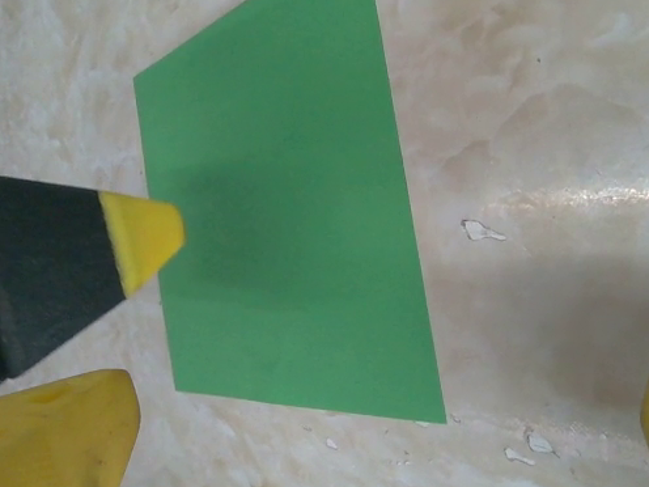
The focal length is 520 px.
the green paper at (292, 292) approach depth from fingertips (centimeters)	12.9
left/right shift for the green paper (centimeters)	left 4.4
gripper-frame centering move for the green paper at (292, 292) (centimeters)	left 4.4 / down 7.0
